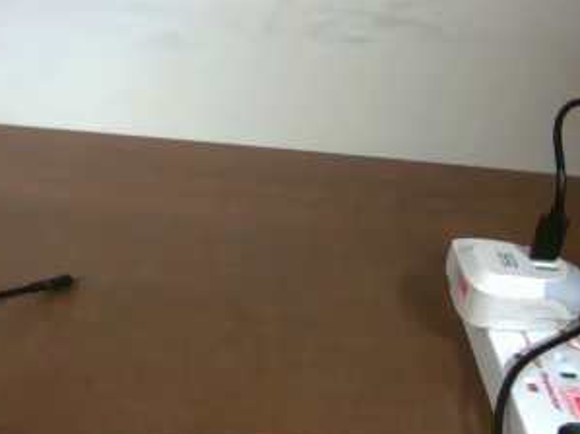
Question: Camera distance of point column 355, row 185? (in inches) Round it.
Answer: 22 in

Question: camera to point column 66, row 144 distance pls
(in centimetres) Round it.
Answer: 59 cm

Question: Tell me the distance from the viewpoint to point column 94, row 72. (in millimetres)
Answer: 582 mm

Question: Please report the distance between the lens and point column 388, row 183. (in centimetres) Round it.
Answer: 58 cm

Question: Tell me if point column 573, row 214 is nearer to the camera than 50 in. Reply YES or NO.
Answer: YES

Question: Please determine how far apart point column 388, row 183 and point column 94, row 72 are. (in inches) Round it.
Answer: 12 in

